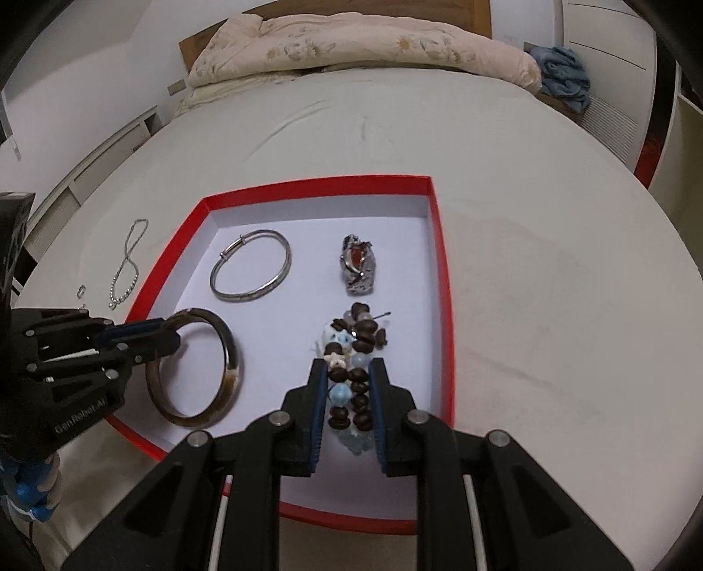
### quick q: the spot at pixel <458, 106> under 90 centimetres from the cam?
yes

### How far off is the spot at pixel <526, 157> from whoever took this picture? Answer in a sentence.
By my estimate, the spot at pixel <526, 157> is 26.7 centimetres from the camera.

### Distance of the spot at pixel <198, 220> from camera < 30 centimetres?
yes

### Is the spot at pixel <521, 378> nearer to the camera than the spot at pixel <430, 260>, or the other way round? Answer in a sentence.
Between the spot at pixel <430, 260> and the spot at pixel <521, 378>, the one more in the foreground is the spot at pixel <521, 378>.

